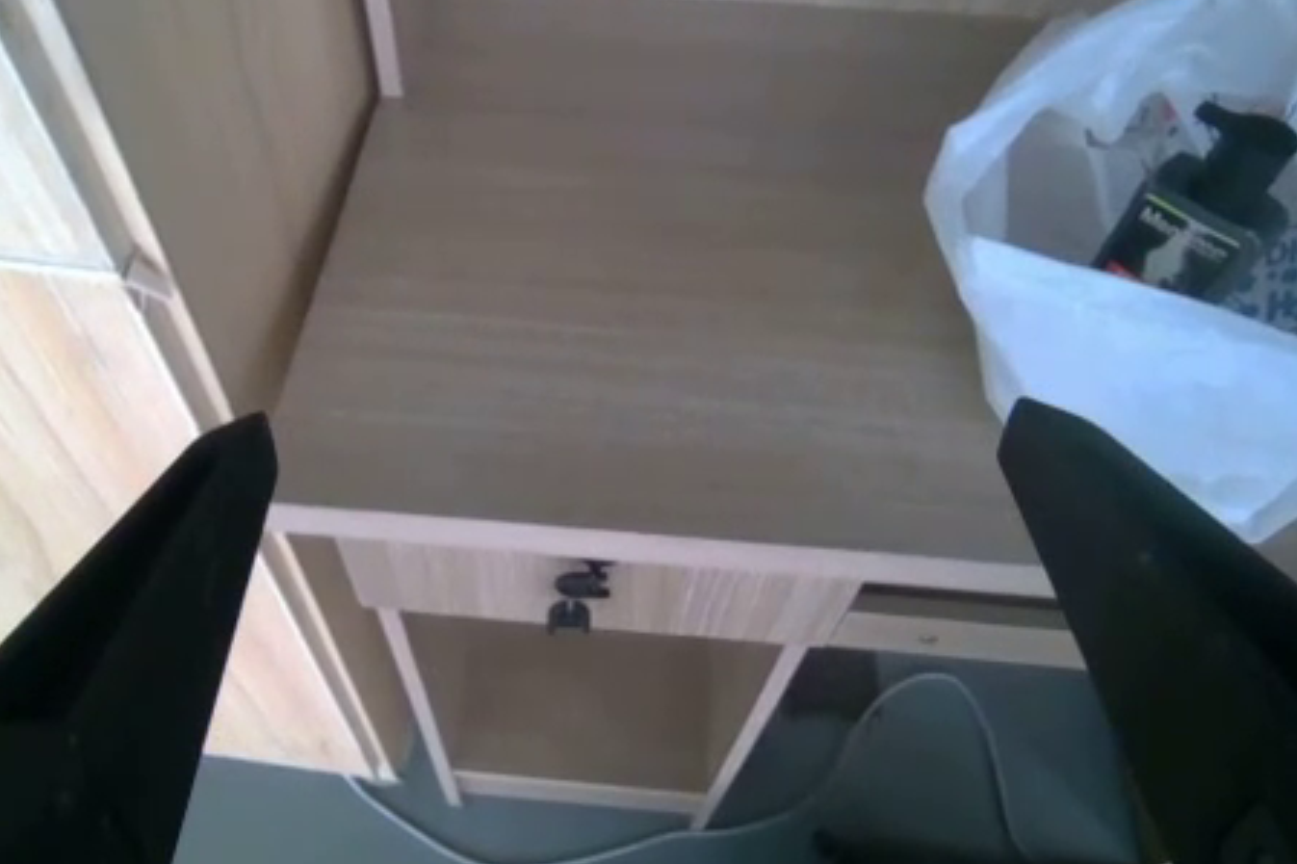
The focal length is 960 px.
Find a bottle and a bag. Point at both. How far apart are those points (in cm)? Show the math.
Bottle: pixel (1203, 221), depth ≈ 46.0 cm
Bag: pixel (1249, 388), depth ≈ 41.8 cm
Difference in the image plane ≈ 8.5 cm
Depth difference = 46.0 - 41.8 = 4.2 cm
Distance = sqrt(difference in the image plane^2 + depth difference^2) = sqrt(8.5^2 + 4.2^2) = 9.5 cm
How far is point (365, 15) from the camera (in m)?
0.618
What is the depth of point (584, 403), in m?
0.508
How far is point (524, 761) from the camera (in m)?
1.002
